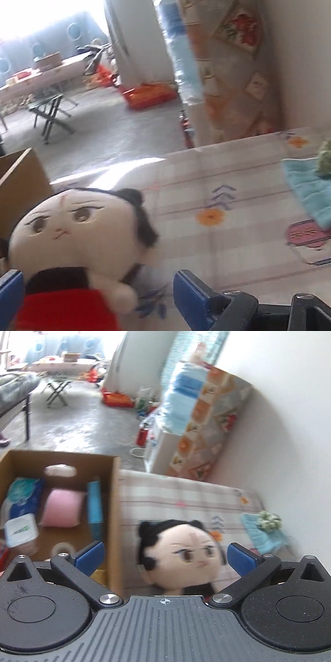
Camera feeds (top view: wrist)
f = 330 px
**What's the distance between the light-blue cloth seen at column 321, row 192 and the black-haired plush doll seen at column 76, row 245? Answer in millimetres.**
About 287mm apart.

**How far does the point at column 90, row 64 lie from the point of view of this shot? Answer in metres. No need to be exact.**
2.89m.

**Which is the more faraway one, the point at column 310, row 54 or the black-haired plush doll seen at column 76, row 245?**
My answer is the point at column 310, row 54.

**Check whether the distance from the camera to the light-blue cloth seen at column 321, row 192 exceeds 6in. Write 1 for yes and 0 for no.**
1

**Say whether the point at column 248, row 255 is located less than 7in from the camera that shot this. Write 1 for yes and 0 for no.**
0

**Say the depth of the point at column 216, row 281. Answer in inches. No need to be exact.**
12in from the camera.

